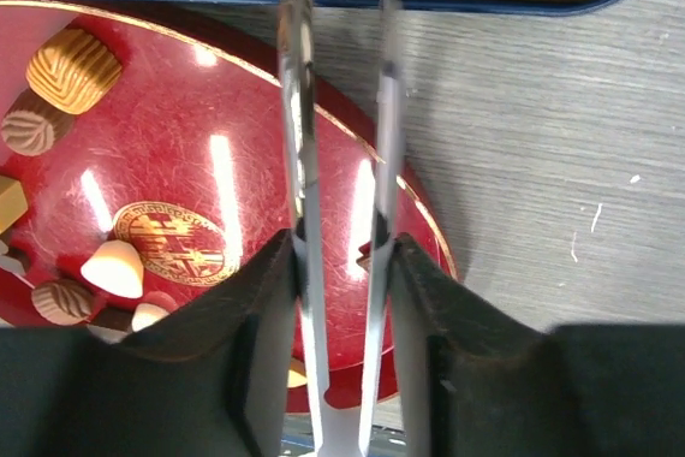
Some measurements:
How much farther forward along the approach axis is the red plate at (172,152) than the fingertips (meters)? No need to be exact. Estimated 0.08m.
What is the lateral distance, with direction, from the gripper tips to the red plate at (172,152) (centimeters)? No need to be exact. That's 8cm to the left.
